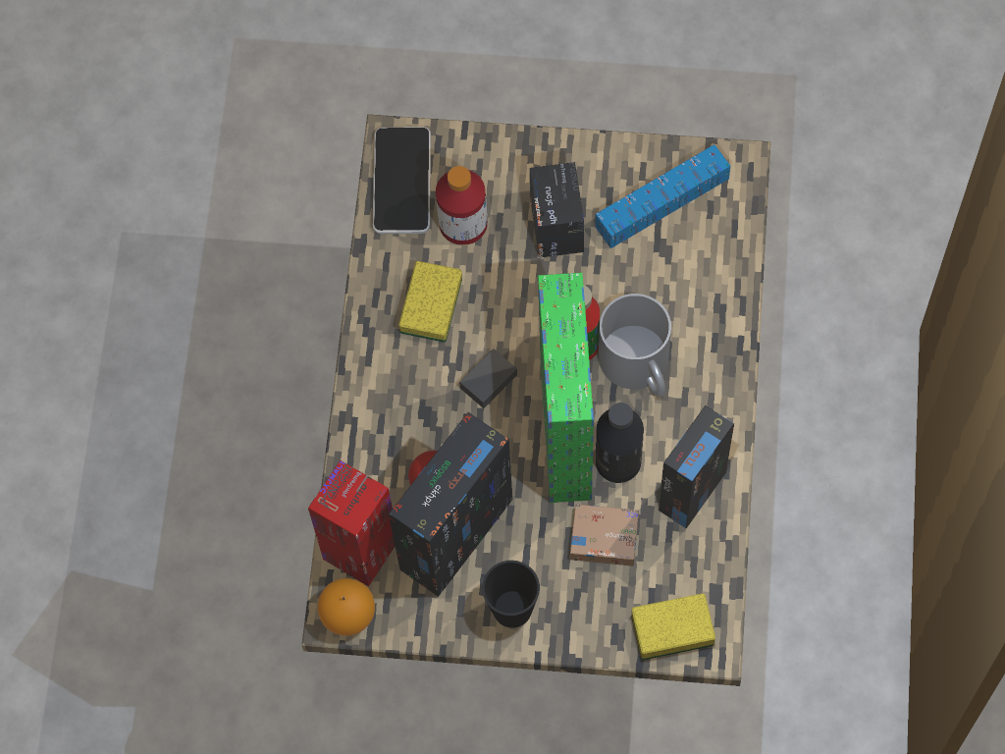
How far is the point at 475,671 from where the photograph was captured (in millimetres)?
3749

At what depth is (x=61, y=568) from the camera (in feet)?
12.552

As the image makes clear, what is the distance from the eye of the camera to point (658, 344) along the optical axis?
3265 millimetres

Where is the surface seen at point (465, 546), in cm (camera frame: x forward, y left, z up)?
(311.7, 4.6, -21.1)

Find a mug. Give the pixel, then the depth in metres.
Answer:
(635, 343), 3.267 metres

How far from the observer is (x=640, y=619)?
309.7cm

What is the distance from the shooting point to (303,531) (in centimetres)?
383.9

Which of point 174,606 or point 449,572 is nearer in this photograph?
point 449,572

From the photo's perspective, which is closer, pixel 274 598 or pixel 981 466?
pixel 981 466

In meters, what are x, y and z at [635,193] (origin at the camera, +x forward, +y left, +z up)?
(3.307, -0.176, 0.242)

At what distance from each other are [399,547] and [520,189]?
1.863ft

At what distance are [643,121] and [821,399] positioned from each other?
0.559m

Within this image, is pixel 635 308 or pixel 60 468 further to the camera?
pixel 60 468

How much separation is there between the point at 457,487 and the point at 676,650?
0.363m

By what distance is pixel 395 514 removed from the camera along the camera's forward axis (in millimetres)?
2958

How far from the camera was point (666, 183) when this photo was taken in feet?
10.867

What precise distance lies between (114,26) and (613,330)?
4.325ft

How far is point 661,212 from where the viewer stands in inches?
130.59
